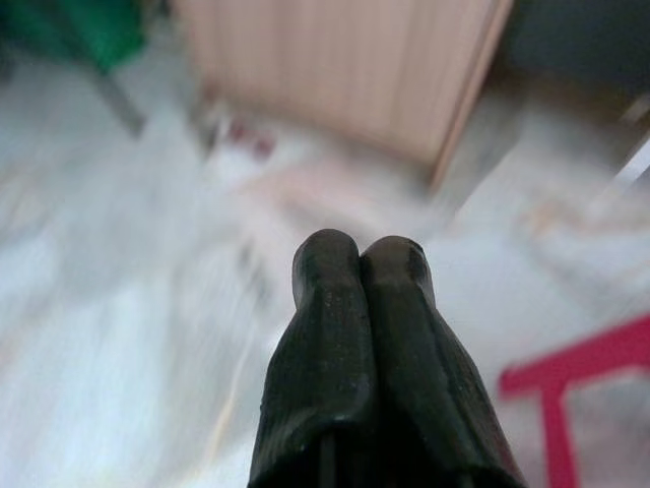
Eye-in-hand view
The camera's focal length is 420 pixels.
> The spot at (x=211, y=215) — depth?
Around 783 mm.
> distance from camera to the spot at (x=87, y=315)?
Around 659 mm.
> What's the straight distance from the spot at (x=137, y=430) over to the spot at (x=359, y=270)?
Around 601 mm.
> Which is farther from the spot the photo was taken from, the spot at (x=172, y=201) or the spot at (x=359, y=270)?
The spot at (x=172, y=201).
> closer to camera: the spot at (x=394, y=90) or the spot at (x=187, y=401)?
The spot at (x=187, y=401).
